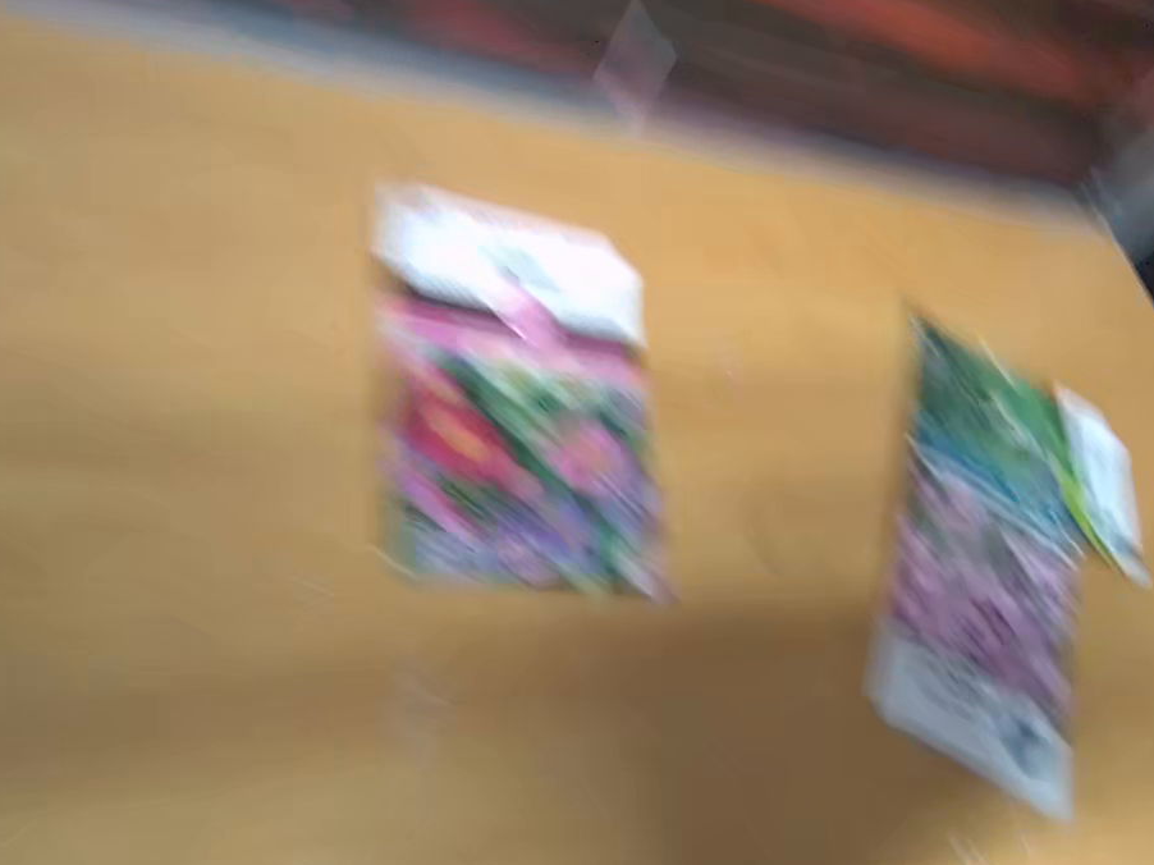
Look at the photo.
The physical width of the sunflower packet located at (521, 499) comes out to 119 mm.
